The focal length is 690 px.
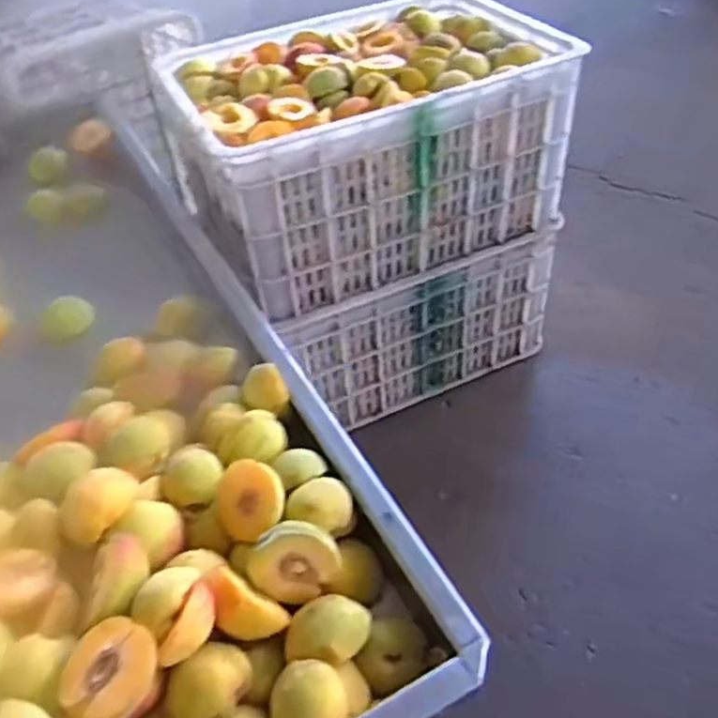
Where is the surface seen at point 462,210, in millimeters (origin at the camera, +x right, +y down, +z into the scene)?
(151, -218, 1014)

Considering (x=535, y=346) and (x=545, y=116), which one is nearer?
(x=545, y=116)

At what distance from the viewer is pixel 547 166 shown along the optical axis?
1.048 metres

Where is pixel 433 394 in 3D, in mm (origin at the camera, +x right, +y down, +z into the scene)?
(136, 65, 1273)

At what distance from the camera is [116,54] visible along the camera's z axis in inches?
57.87

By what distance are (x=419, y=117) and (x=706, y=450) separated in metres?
0.941

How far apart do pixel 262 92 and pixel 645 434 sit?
1.307 meters

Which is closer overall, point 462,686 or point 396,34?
point 462,686

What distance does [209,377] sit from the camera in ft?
2.228

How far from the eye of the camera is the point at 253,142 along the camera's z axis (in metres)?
0.811

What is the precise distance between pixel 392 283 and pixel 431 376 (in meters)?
0.264

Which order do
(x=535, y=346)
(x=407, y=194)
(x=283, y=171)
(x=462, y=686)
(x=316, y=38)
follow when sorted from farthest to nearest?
(x=535, y=346) > (x=316, y=38) > (x=407, y=194) > (x=283, y=171) > (x=462, y=686)

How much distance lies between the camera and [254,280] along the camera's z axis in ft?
3.039

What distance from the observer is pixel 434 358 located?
3.993ft

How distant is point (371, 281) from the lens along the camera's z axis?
1016 millimetres

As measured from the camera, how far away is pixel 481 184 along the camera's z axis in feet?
3.279

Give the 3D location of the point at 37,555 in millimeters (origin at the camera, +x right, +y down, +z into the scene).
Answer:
(-231, 141, 495)

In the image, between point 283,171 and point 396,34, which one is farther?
point 396,34

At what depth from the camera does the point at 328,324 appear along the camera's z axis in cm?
103.5

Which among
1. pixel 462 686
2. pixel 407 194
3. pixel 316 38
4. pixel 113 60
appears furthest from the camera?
pixel 113 60

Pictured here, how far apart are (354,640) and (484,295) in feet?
2.597

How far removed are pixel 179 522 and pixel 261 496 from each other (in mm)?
71

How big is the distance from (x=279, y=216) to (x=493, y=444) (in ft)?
1.905
